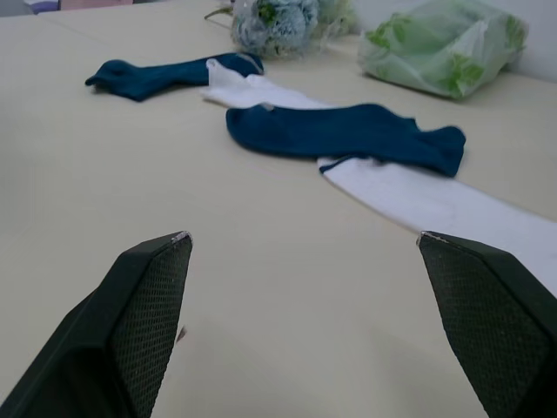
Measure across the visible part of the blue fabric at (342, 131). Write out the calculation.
Physical size: about 20.4 cm
Edges: (227, 117), (463, 146)
Size in the image = sqrt((463 - 227)^2 + (146 - 117)^2) = 238 px
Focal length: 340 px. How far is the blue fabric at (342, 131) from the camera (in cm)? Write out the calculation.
Distance = focal length * physical size / size in the image = 340 * 20.4 / 238 = 29.1 cm
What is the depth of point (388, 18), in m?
0.42
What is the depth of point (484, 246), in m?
0.08
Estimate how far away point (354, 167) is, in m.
0.26
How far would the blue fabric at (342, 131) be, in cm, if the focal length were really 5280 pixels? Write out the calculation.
Distance = focal length * physical size / size in the image = 5280 * 20.4 / 238 = 452.6 cm
